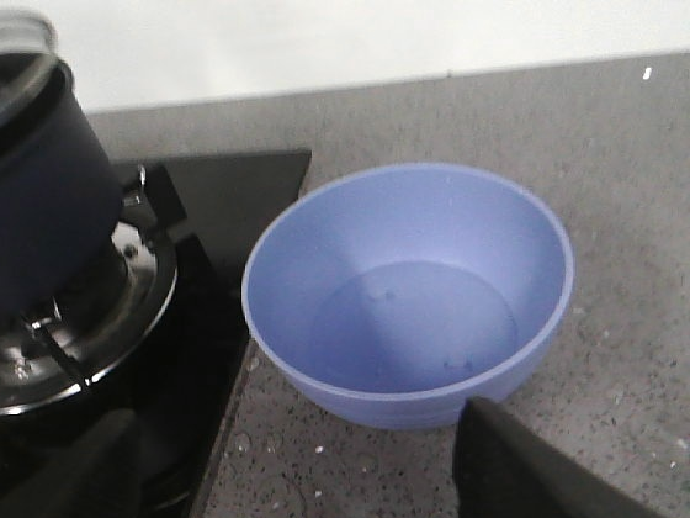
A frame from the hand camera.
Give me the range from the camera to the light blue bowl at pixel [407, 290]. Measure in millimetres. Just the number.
341
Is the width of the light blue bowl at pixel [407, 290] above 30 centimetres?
No.
